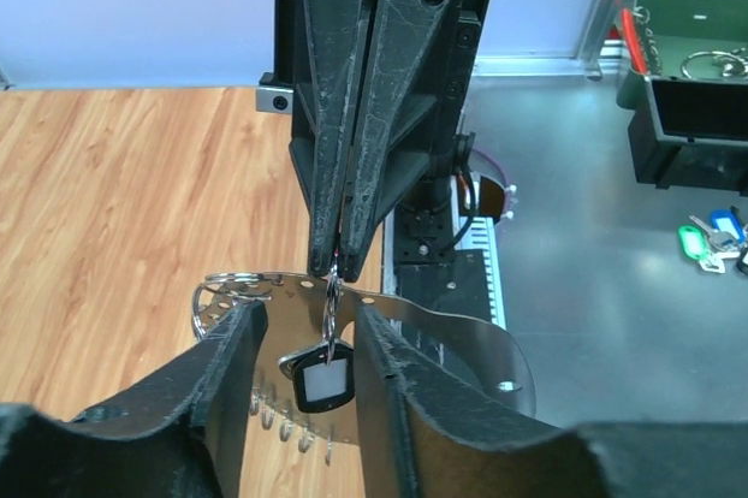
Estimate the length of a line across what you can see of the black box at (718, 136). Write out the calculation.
True span ≈ 13.5 cm
Edge pixels: (716, 187), (721, 80)
Span in pixels = √((721 - 716)² + (187 - 80)²) = 107 px
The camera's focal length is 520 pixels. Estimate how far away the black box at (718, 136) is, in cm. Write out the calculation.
Distance = focal length × true span / span in pixels = 520 × 13.5 / 107 = 65.6 cm
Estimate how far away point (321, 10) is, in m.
0.145
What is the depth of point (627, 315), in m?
0.542
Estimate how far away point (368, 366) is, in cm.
9.7
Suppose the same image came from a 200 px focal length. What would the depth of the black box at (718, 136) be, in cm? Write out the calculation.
Distance = focal length × true span / span in pixels = 200 × 13.5 / 107 = 25.2 cm
